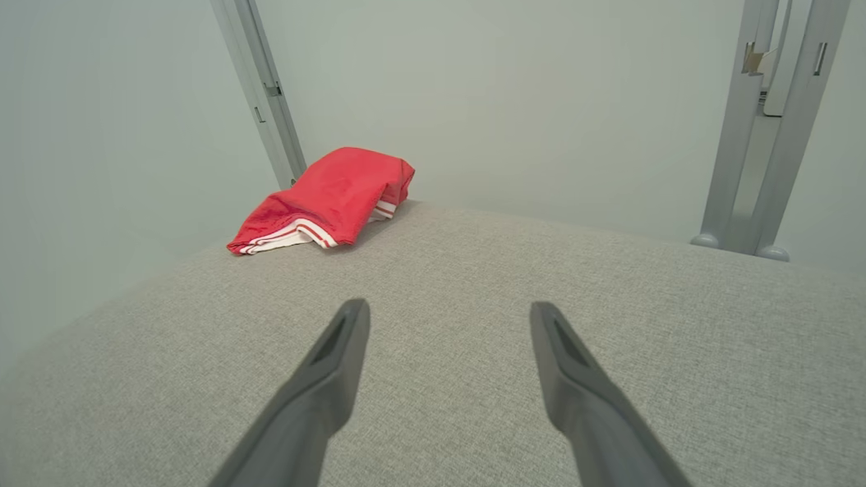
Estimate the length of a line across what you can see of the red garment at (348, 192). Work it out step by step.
Physical size: about 21.1 cm
Endpoints: (261, 251), (398, 159)
Apparent size = sqrt((398 - 261)^2 + (251 - 159)^2) = 165 px
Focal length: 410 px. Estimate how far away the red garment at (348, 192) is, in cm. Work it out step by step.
Distance from the camera = focal length * physical size / apparent size = 410 * 21.1 / 165 = 52.4 cm
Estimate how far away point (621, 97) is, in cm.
59.3
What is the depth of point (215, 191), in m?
0.921
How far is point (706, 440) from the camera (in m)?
0.200
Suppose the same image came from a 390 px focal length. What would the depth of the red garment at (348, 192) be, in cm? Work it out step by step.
Distance from the camera = focal length * physical size / apparent size = 390 * 21.1 / 165 = 49.9 cm
